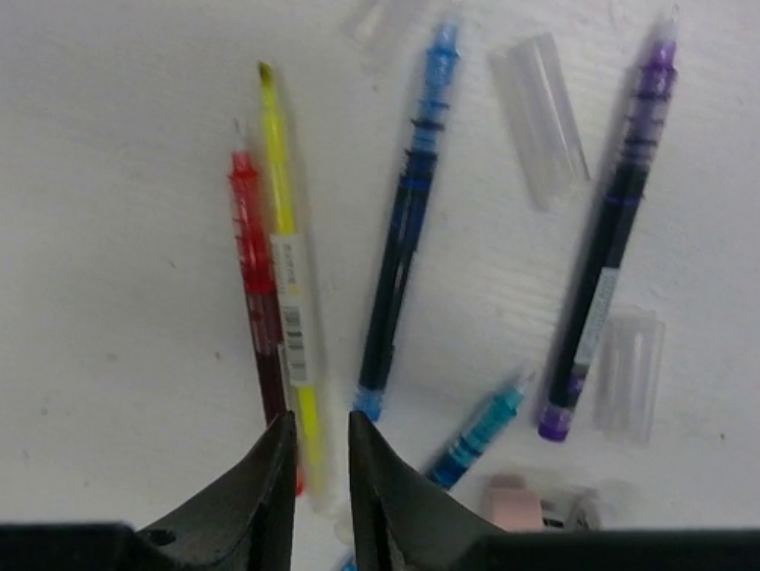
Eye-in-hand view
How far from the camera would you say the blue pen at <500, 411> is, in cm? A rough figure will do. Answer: 19 cm
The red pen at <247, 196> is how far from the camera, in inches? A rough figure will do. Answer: 7 in
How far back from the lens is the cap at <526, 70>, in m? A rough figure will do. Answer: 0.15 m
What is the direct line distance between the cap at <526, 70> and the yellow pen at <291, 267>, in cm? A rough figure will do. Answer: 8 cm
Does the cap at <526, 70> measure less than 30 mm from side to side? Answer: yes
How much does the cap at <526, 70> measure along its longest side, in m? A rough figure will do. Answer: 0.04 m
